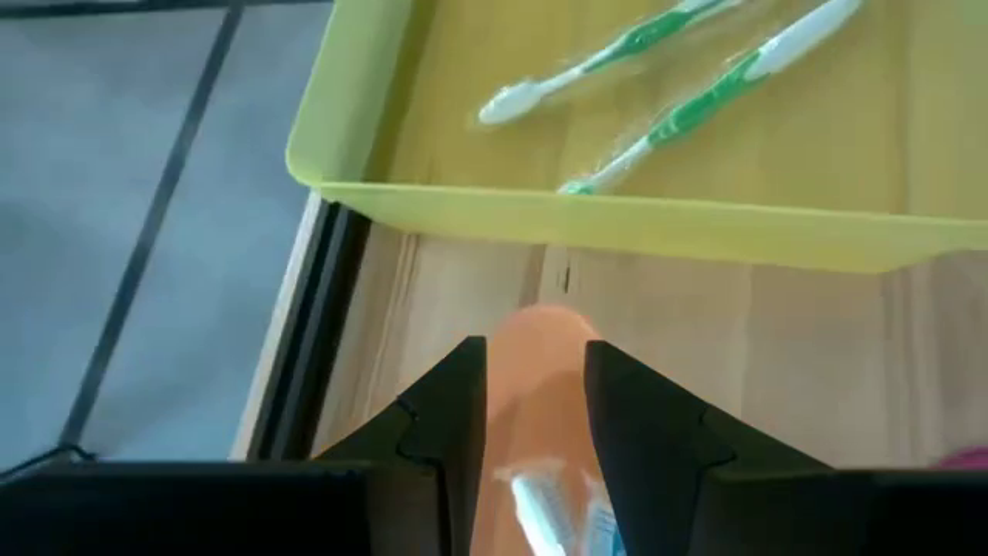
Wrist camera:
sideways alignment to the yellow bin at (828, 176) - 12.8 centimetres right.
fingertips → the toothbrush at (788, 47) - 20.5 centimetres.
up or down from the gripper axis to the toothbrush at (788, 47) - Up.
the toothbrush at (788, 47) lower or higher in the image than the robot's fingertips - Higher.
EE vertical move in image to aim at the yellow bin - Up.
